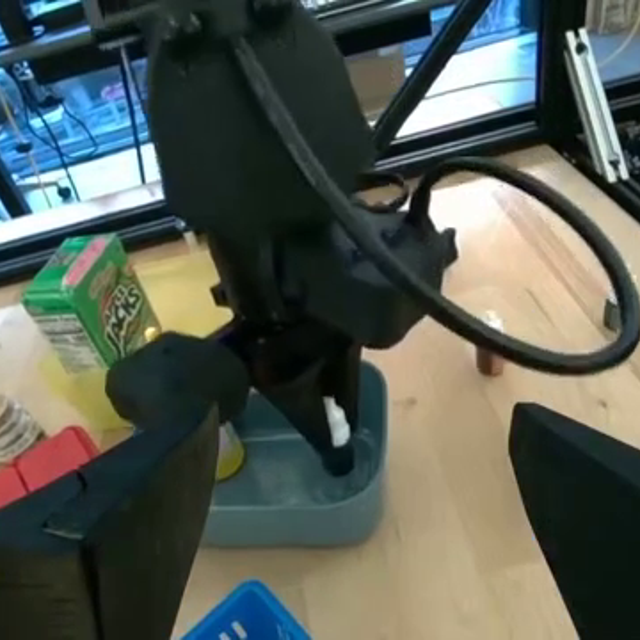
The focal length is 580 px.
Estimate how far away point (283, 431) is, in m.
0.397
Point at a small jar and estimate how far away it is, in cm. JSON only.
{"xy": [6, 432], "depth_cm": 39.9}
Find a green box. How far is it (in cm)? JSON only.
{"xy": [84, 296], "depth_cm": 38.1}
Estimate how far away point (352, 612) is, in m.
0.302
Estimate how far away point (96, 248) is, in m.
0.406
